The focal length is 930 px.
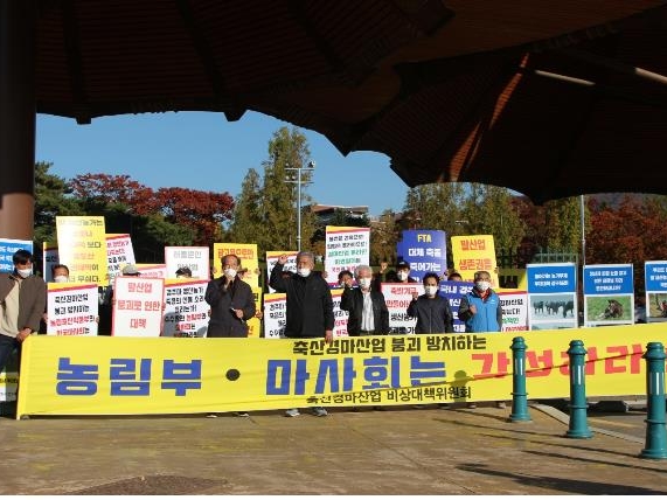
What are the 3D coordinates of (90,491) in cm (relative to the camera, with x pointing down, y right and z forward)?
(191, -193, 742)

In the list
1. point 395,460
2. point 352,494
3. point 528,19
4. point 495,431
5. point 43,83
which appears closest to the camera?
point 352,494

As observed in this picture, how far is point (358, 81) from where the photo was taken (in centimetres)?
1558

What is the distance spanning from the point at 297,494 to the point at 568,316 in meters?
12.1

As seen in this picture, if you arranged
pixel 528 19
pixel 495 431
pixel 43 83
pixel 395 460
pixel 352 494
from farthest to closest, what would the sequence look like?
pixel 43 83, pixel 528 19, pixel 495 431, pixel 395 460, pixel 352 494

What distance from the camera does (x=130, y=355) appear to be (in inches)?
495

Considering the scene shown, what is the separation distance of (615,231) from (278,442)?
63.3 m

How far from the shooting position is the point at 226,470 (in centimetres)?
843

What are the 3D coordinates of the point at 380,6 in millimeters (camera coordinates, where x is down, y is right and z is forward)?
(-3525, 677, 13485)

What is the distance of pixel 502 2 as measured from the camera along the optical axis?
13151 millimetres

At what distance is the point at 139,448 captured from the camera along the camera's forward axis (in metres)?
9.78

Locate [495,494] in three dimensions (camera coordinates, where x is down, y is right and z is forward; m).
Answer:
(1.96, 1.30, 7.46)

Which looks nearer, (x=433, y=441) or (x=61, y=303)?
(x=433, y=441)

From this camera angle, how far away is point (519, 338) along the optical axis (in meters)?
12.7

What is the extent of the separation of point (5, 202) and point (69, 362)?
2903 millimetres

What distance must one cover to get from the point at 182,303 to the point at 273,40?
4.97 metres

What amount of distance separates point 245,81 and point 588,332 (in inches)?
324

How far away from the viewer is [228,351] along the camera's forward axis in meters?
12.9

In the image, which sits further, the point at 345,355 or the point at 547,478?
the point at 345,355

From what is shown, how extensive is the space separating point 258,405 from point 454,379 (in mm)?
2886

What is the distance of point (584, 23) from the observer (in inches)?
539

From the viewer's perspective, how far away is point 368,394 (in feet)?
43.5

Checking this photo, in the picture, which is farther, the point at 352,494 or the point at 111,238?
the point at 111,238
